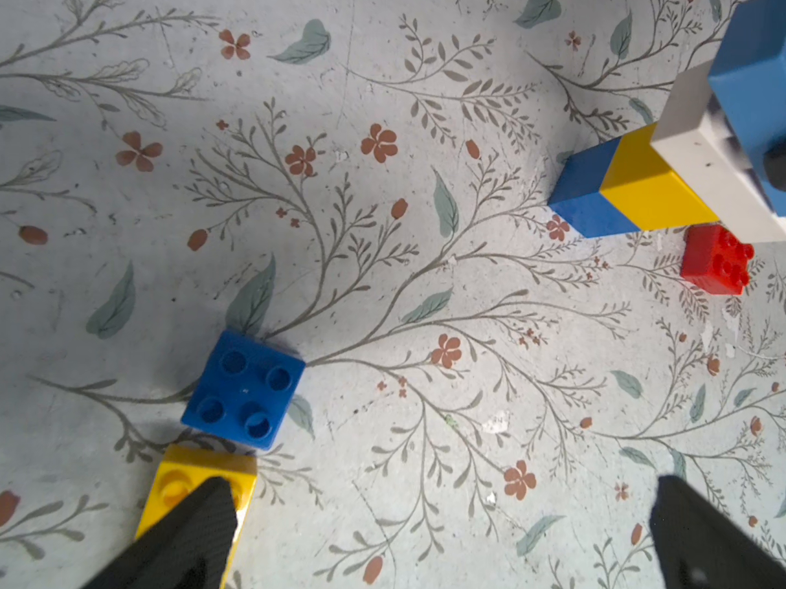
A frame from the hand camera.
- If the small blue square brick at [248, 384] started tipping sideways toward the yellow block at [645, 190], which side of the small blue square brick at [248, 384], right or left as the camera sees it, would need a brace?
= right
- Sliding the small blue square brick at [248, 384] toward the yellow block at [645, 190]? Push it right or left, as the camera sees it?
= right
